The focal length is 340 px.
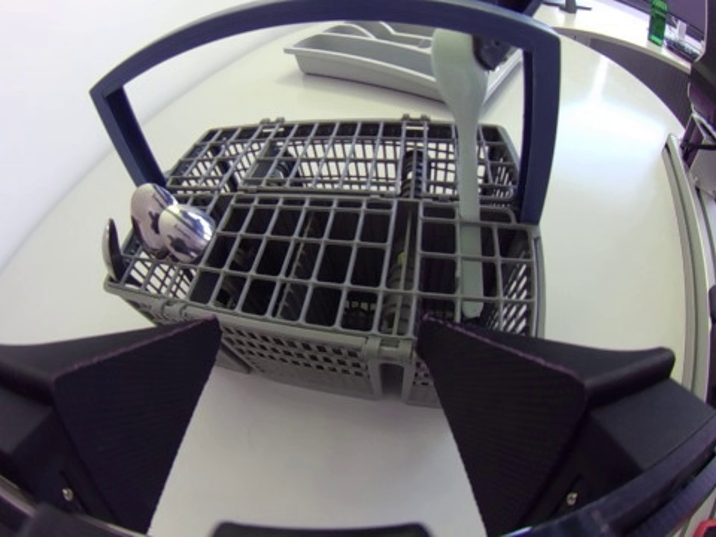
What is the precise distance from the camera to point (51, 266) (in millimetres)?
333

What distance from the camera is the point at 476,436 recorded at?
7.4 centimetres

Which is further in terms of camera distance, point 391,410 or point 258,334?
point 391,410

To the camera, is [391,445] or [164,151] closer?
[391,445]

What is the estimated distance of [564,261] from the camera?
26.3cm

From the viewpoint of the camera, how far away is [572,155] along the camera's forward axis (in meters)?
0.34

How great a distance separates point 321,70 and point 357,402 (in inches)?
20.09

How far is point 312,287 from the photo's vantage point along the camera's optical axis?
0.475 ft

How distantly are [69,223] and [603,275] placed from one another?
0.69 m

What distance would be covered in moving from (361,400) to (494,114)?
39.0 cm

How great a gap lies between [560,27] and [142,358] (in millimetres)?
1138

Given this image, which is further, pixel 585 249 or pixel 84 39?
pixel 84 39

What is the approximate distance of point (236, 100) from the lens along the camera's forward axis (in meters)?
0.51

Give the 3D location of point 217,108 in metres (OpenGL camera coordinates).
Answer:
(-0.241, 0.278, -0.502)

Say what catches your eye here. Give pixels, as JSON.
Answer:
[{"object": "pale utensil", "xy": [461, 105]}]

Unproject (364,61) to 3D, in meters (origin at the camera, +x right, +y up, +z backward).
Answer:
(0.017, 0.297, -0.424)

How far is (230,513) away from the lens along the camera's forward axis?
0.582 feet

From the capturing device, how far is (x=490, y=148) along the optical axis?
185 millimetres
